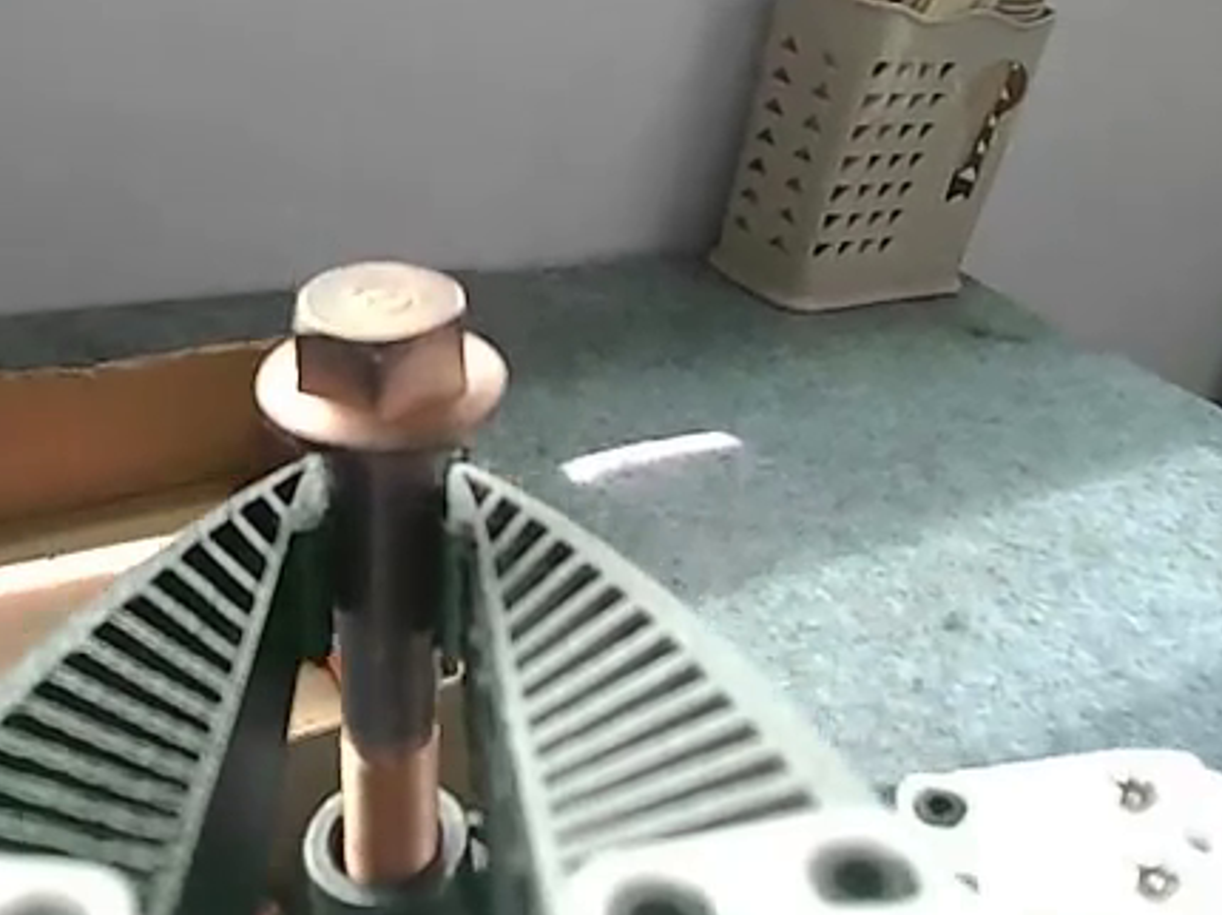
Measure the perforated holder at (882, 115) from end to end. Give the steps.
Physical size ≈ 15.4 cm
Edges: (838, 305), (915, 11)
Size in the image = √((915 − 838)² + (305 − 11)²) = 304 px
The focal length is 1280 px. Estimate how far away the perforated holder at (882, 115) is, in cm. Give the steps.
Depth = focal length × physical size / size in the image = 1280 × 15.4 / 304 = 64.8 cm
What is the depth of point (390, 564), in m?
0.12
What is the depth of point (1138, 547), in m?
0.49
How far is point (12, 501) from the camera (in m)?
0.38
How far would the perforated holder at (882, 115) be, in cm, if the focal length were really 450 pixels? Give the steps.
Depth = focal length × physical size / size in the image = 450 × 15.4 / 304 = 22.8 cm
